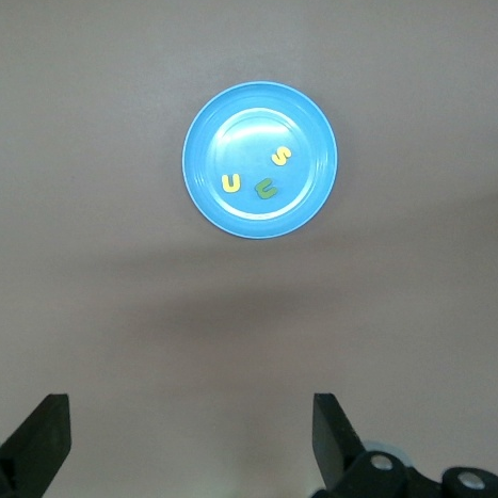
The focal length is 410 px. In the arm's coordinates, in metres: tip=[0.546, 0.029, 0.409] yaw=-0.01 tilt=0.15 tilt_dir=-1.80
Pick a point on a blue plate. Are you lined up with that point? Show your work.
Blue plate: at (261, 160)
Spot straight below the gripper: (220, 223)
Offset right in the image ≈ 0.054 m
Offset up in the image ≈ 0.081 m
Image right, in the arm's axes = (cos(yaw), sin(yaw)) = (cos(-0.01), sin(-0.01)) = (1.000, -0.010)
Image up, in the arm's axes = (-sin(yaw), cos(yaw)) = (0.010, 1.000)
Move = offset right × image right + offset up × image up = 0.054 × (1.000, -0.010) + 0.081 × (0.010, 1.000) = (0.055, 0.080) m
Goal = tip + move = (0.546, 0.029) + (0.055, 0.080) = (0.601, 0.109) m
Length of the move = √(0.055² + 0.080²) = 0.097 m
Lined up (within 0.02 m)? 0.097 ≥ 0.02, so no
